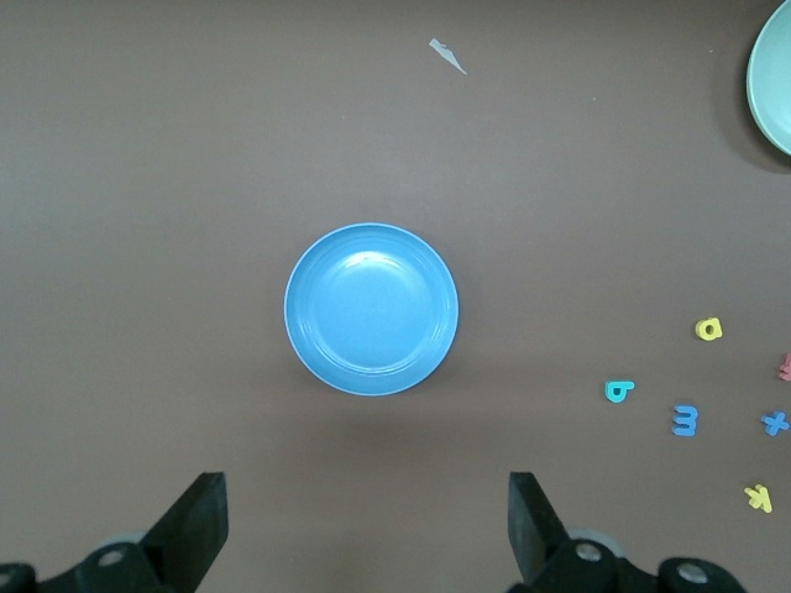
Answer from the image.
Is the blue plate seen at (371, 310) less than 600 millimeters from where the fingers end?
yes
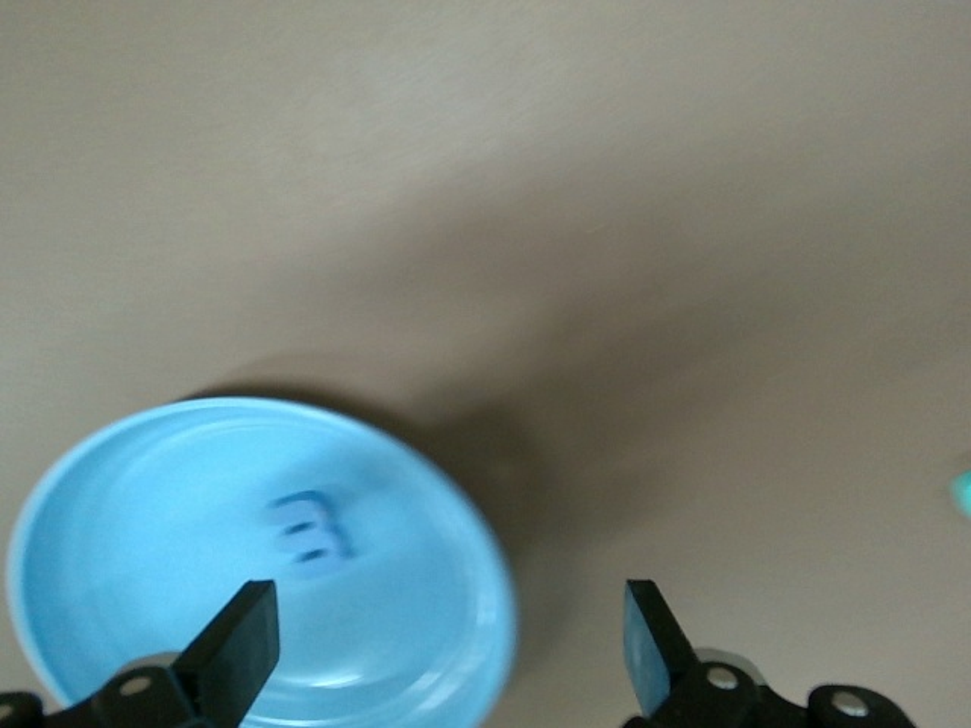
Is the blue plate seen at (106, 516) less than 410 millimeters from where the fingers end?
yes
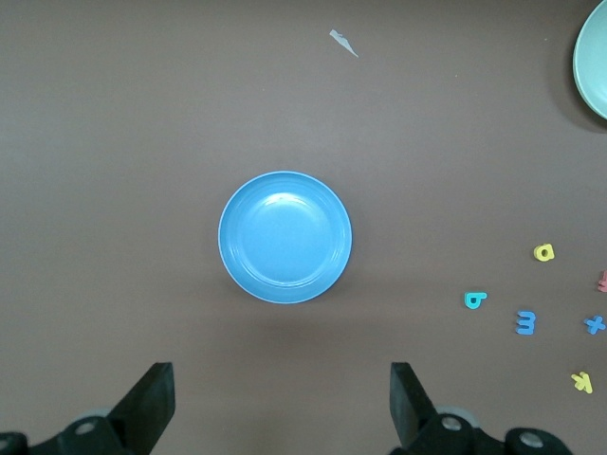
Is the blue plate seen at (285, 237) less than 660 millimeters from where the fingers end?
yes
